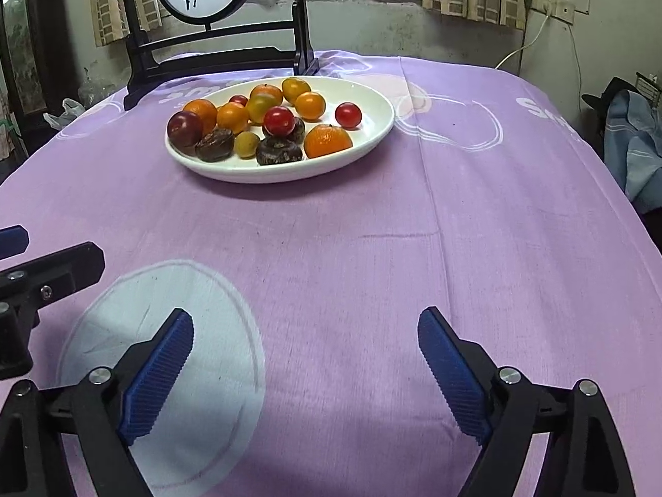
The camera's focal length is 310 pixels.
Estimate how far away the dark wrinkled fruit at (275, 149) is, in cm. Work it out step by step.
Real size ≈ 4.0 cm
Endpoints: (256, 151), (300, 148)
Size in pixels = √((300 − 256)² + (151 − 148)²) = 44 px
Depth = focal length × real size / size in pixels = 310 × 4.0 / 44 = 28.2 cm
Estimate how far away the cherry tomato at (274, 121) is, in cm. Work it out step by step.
Real size ≈ 3.0 cm
Endpoints: (263, 121), (295, 121)
Size in pixels = 295 − 263 = 32 px
Depth = focal length × real size / size in pixels = 310 × 3.0 / 32 = 29.1 cm
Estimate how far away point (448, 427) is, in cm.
12.5
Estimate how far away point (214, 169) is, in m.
0.246
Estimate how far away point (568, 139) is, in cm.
31.3
